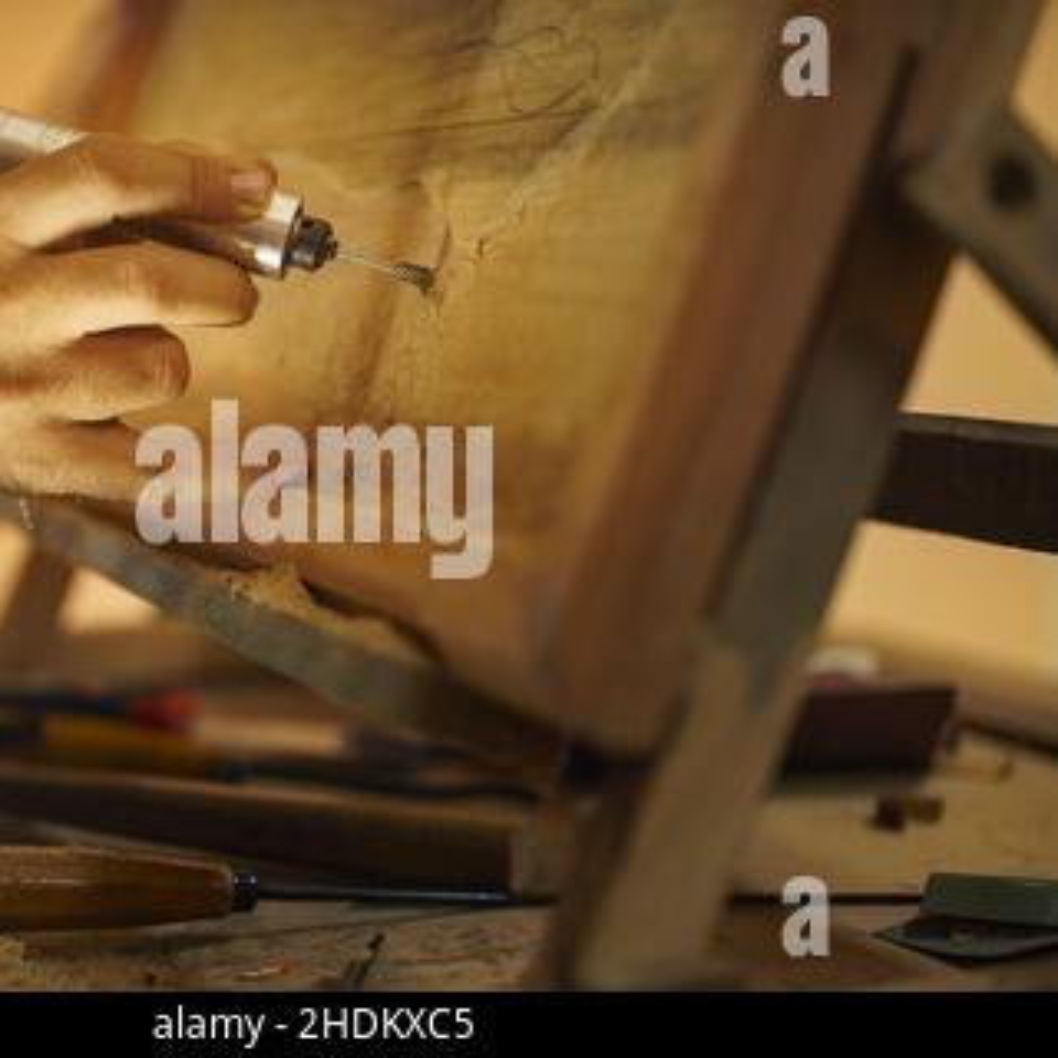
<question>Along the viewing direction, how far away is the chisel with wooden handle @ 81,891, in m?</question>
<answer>0.808</answer>
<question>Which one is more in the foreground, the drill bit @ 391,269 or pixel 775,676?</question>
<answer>pixel 775,676</answer>
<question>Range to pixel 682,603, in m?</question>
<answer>0.650</answer>
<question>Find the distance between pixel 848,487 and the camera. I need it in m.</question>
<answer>0.667</answer>
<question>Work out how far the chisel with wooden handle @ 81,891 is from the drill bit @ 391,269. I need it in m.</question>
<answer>0.221</answer>
